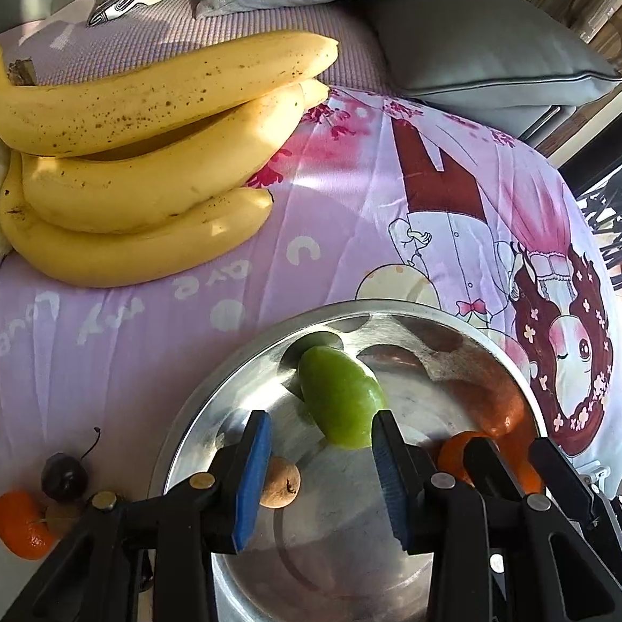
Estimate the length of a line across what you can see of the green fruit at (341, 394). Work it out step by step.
Actual size ≈ 3.5 cm
Opposite edges: (311, 417), (371, 374)
Apparent size = sqrt((371 - 311)^2 + (417 - 374)^2) = 74 px
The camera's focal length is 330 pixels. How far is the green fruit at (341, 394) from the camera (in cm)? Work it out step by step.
Depth = focal length * actual size / apparent size = 330 * 3.5 / 74 = 15.6 cm
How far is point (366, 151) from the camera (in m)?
0.231
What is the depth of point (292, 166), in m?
0.212
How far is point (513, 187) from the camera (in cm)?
26.7
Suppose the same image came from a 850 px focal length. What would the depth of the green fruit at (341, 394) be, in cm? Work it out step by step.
Depth = focal length * actual size / apparent size = 850 * 3.5 / 74 = 40.2 cm
